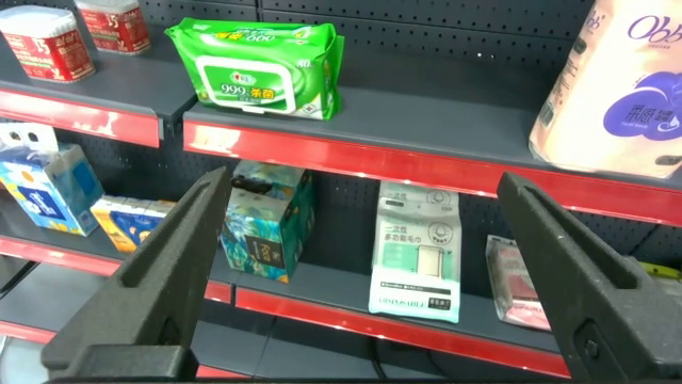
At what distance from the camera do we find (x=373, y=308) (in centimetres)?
64.1

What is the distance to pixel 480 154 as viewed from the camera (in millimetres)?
397

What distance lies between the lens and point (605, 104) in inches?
13.36

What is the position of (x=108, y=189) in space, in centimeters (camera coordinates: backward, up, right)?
(-83.0, 1.6, -55.6)

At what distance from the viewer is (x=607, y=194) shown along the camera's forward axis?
1.273 ft

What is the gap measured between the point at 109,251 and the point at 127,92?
391mm

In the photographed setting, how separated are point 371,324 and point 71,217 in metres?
0.62

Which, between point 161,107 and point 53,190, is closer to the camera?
point 161,107

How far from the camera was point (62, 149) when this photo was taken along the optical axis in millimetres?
662

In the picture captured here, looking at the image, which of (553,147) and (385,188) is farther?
(385,188)

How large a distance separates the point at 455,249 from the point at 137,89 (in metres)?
0.58

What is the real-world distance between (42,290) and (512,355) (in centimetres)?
121.0

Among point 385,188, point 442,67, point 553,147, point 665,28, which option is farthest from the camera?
point 385,188

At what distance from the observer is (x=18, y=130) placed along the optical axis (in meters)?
0.65

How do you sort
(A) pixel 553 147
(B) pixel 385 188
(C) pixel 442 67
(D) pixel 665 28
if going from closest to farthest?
(D) pixel 665 28 < (A) pixel 553 147 < (C) pixel 442 67 < (B) pixel 385 188

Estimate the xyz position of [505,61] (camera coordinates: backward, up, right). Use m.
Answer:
(-0.577, 0.222, 0.271)

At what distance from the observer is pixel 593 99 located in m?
0.34

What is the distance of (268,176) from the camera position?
642 millimetres

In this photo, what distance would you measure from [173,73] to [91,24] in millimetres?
159

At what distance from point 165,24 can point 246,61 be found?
38.5 cm

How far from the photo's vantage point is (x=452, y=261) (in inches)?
26.15

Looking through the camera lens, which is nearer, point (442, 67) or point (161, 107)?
point (161, 107)

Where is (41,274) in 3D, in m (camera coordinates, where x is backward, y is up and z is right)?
(-1.015, -0.229, -0.876)
